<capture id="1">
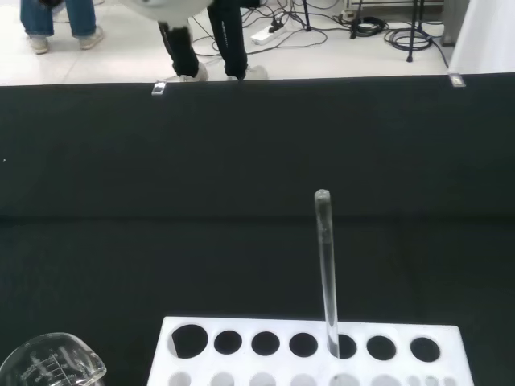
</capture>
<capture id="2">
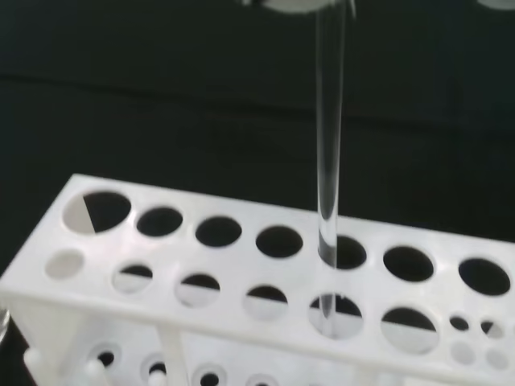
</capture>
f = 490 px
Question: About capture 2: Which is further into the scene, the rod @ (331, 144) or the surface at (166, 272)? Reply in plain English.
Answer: The surface at (166, 272), by depth.

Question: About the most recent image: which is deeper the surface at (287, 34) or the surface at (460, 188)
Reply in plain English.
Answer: It's the surface at (287, 34).

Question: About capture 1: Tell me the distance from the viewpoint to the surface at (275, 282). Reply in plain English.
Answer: Roughly 51.9 cm from the viewpoint.

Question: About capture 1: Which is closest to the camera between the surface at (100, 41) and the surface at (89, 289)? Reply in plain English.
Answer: The surface at (89, 289) is closer.

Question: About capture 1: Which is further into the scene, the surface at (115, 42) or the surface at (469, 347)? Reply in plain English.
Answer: The more distant is the surface at (115, 42).

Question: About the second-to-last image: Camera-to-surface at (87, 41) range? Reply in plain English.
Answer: That's 263.7 cm.

